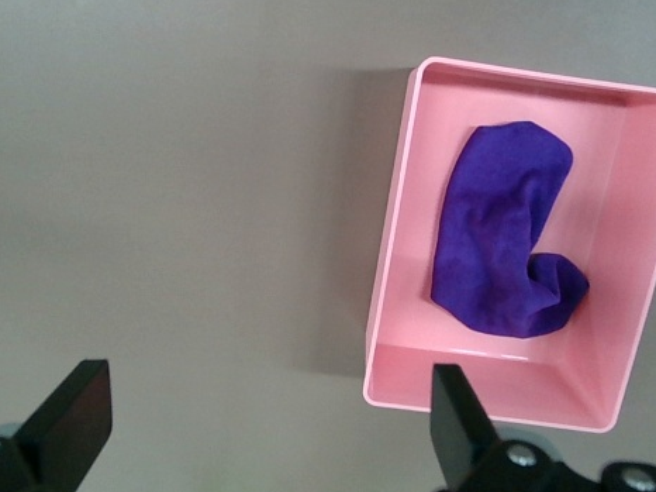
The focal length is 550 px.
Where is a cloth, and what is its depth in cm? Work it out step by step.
Location: (501, 291)
Edge pixels: (505, 334), (526, 121)
Size in pixels = √((526 - 505)² + (334 - 121)²) = 214 px
Actual size ≈ 22.5 cm
Depth = focal length · actual size / size in pixels = 550 · 22.5 / 214 = 57.8 cm
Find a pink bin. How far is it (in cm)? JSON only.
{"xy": [629, 136], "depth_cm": 53.5}
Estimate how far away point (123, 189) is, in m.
0.568
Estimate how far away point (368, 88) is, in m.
0.544
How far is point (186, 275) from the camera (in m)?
0.589
